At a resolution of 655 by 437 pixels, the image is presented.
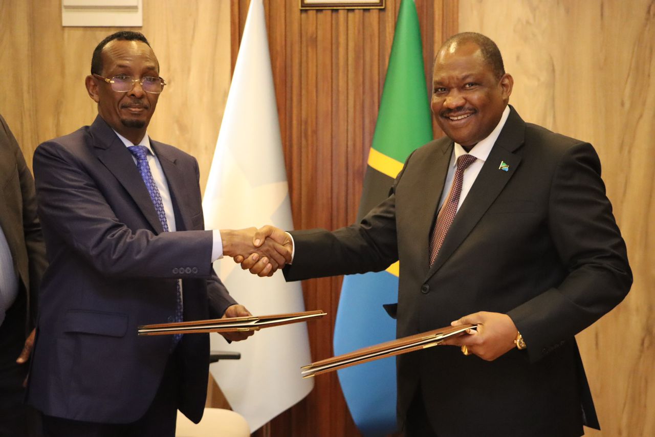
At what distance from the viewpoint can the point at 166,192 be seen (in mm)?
2248

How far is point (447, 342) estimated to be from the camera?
5.42ft

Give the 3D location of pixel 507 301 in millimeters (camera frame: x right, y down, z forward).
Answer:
(500, 229, 1846)

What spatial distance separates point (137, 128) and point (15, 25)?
6.27 ft

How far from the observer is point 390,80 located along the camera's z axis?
3.31m

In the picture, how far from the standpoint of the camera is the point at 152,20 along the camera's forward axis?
3607mm

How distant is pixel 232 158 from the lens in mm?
3281

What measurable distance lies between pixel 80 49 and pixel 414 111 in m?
1.84

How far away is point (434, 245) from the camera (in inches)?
77.9

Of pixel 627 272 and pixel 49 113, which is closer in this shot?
pixel 627 272

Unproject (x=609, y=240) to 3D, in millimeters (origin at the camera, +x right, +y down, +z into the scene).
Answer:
(769, 59, 1814)

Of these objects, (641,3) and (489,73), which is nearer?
(489,73)

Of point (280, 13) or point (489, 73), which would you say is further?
point (280, 13)

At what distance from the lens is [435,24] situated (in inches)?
137

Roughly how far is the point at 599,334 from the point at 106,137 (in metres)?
2.67

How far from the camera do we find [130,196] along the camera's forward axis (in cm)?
210

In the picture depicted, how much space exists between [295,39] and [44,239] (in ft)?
5.99

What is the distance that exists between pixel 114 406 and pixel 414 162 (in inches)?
48.4

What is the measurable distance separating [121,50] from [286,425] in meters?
2.30

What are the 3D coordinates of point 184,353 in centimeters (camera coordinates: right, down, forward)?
(-46, 43, 214)

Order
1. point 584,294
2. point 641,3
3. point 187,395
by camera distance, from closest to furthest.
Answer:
point 584,294 < point 187,395 < point 641,3

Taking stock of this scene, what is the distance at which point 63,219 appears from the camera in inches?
79.4

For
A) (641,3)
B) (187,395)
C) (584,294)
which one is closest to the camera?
(584,294)
